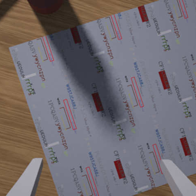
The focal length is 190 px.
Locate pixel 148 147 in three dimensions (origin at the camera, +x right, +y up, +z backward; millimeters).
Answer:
(60, -59, -224)

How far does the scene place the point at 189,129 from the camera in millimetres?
229

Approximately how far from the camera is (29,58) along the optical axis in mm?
209

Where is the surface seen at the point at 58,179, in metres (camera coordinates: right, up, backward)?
(-0.046, -0.095, -0.214)

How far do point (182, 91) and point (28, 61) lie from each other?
184 millimetres

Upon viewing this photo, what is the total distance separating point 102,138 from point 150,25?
14.5cm

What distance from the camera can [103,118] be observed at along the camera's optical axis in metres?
0.219

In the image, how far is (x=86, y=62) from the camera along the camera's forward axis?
0.709ft

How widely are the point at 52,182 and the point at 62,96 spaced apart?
102 millimetres

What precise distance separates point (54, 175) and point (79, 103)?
8.9cm

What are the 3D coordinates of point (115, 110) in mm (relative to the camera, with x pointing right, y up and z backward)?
(20, -15, -220)

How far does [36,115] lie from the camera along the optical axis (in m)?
0.211

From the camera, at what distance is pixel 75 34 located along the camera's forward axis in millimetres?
215

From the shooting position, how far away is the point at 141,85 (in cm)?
22.3

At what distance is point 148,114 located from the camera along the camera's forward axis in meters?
0.224

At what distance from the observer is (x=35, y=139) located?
21.1cm
